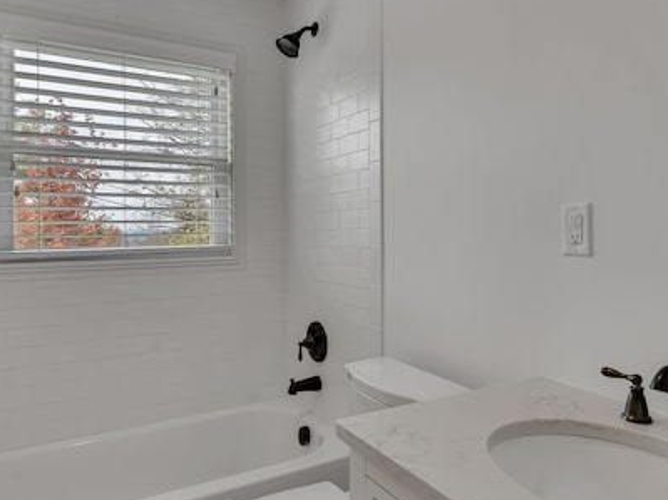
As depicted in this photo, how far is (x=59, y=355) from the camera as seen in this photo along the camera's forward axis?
2402 mm

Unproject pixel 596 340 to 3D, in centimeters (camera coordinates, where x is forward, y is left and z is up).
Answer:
(122, -62, -21)

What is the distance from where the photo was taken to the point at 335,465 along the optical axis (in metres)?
1.97

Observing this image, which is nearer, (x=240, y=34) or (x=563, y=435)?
(x=563, y=435)

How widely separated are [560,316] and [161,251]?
1.89 meters

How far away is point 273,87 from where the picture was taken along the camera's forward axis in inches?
110

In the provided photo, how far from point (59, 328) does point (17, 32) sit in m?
1.25

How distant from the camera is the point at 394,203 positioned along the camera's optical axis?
196 centimetres

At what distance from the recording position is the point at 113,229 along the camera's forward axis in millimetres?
2484

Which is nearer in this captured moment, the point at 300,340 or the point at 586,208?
the point at 586,208

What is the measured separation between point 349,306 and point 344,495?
78 cm

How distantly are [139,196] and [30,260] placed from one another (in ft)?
1.67

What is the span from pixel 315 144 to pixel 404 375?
1.25 meters

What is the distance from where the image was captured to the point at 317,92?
8.17ft

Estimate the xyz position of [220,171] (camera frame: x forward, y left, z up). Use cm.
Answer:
(271, 57, 40)

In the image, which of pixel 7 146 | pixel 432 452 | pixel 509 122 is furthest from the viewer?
pixel 7 146

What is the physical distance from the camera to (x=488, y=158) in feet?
4.98

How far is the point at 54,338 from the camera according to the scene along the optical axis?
239 centimetres

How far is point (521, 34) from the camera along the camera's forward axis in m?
1.40

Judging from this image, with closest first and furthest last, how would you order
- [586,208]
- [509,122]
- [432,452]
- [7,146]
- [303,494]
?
[432,452]
[586,208]
[509,122]
[303,494]
[7,146]

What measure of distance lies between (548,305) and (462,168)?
51 centimetres

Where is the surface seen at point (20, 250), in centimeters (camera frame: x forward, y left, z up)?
(232, 130, 1)

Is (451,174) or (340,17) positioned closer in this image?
(451,174)
